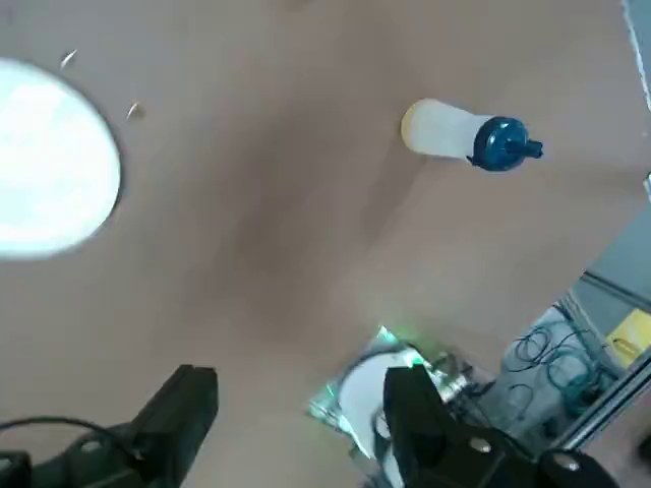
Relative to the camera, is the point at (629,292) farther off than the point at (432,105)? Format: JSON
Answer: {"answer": true}
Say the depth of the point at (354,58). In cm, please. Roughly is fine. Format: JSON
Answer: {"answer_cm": 46}
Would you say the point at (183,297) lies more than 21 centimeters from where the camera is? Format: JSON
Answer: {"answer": true}
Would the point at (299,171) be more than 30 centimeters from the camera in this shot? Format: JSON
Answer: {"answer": true}
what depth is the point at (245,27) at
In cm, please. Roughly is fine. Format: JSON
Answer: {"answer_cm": 41}
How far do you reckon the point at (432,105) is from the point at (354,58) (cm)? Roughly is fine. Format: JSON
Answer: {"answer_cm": 11}
